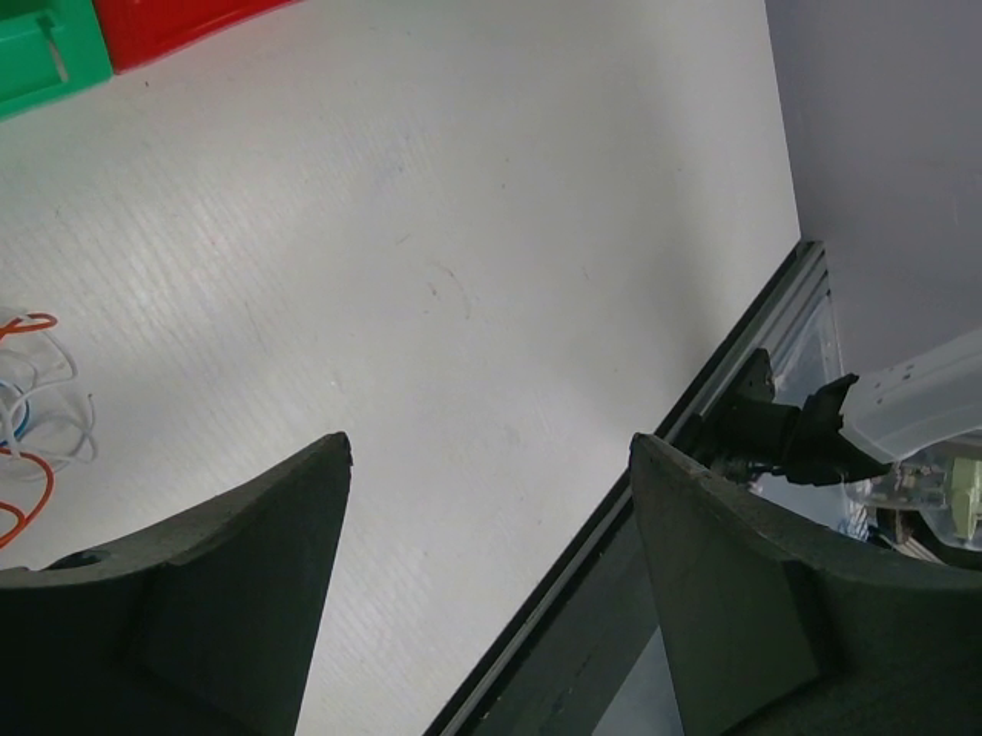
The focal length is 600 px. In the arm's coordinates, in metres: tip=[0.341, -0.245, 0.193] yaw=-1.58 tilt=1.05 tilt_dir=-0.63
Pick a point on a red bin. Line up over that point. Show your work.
Red bin: pixel (141, 29)
Where the gripper would land: (217, 387)
Error right in the image ≈ -0.036 m
Error up in the image ≈ 0.130 m
Image right, in the arm's axes = (cos(yaw), sin(yaw)) = (cos(-1.58), sin(-1.58)) = (-0.009, -1.000)
Image up, in the arm's axes = (-sin(yaw), cos(yaw)) = (1.000, -0.009)
Move = error right × image right + error up × image up = -0.036 × (-0.009, -1.000) + 0.130 × (1.000, -0.009) = (0.130, 0.035) m
Target = tip + move = (0.341, -0.245) + (0.130, 0.035) = (0.471, -0.210) m
Length of the move = √(0.130² + 0.035²) = 0.135 m
Lined up already (within 0.02 m)? 0.135 ≥ 0.02, so no
